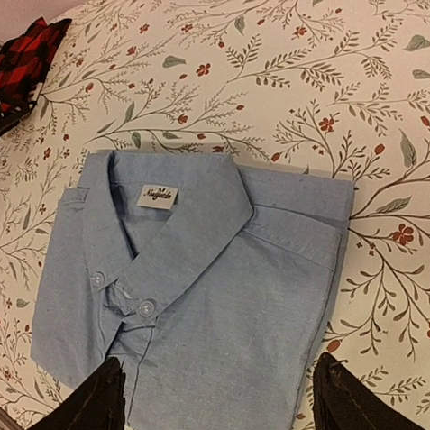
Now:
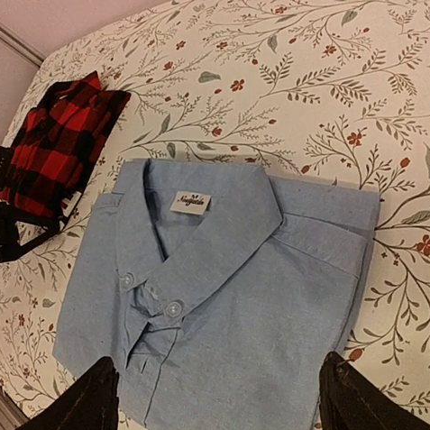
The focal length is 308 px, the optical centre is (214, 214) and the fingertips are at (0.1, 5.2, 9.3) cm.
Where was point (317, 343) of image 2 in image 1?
[293, 337]
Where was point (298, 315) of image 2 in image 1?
[274, 310]
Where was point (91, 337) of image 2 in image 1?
[67, 338]
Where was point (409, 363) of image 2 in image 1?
[388, 353]
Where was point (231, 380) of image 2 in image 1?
[209, 377]
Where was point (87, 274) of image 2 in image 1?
[58, 273]
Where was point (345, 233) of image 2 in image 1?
[319, 224]
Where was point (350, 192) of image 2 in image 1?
[323, 181]
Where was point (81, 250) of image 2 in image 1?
[50, 248]
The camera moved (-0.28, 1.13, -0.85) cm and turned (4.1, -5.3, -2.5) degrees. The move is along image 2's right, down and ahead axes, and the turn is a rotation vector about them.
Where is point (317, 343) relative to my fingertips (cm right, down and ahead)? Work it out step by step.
Match in image 1: (293, 337)
Lens distortion: too large to triangulate
Depth ≈ 18.6 cm
Right of the camera ≈ 6.9 cm
Down from the camera ≈ 8.6 cm
Offset = (right, down, depth) − fingertips = (6.9, 8.6, 18.6) − (0.1, 5.2, 9.3) = (6.8, 3.4, 9.3) cm
Is that point where the fingertips would close? no
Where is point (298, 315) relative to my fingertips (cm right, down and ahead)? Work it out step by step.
Match in image 1: (274, 310)
Lens distortion: too large to triangulate
Depth ≈ 19.5 cm
Right of the camera ≈ 5.7 cm
Down from the camera ≈ 6.8 cm
Offset = (right, down, depth) − fingertips = (5.7, 6.8, 19.5) − (0.1, 5.2, 9.3) = (5.6, 1.6, 10.2) cm
Is that point where the fingertips would close? no
